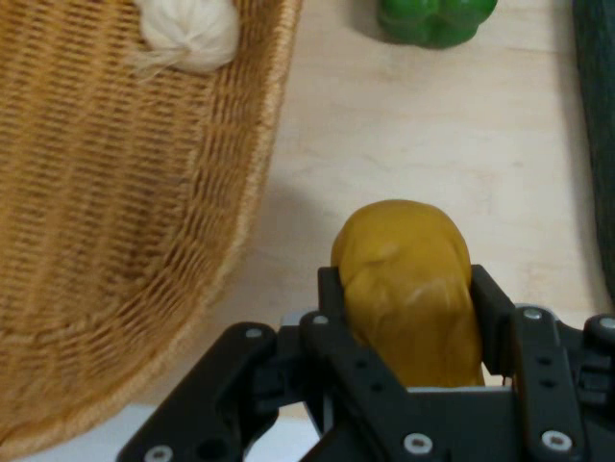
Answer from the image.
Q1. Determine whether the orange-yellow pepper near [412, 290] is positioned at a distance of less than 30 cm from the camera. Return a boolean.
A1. true

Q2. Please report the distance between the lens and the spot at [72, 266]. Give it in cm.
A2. 31.1 cm

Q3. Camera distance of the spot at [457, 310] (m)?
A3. 0.166 m

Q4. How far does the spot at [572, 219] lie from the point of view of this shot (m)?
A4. 0.322 m

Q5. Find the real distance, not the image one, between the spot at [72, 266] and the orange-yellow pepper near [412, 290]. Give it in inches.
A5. 8.3 in

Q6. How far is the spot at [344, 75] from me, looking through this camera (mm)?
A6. 333 mm

